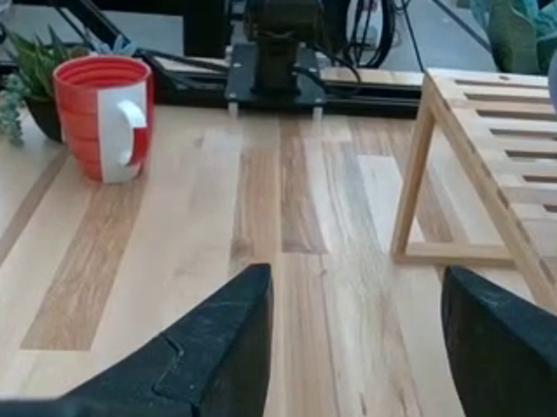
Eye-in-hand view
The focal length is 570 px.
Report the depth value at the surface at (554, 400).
2.6 inches
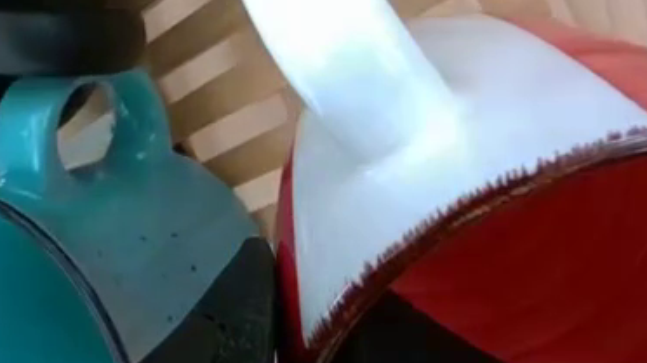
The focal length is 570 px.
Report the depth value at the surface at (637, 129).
2.9 inches
